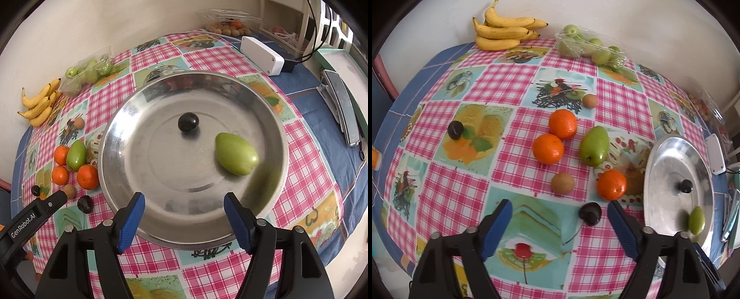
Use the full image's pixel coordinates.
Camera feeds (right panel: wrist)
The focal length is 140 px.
The width of the brown kiwi located at <563, 183> is 0.028 meters.
The brown kiwi located at <563, 183> sits 0.153 meters from the camera.
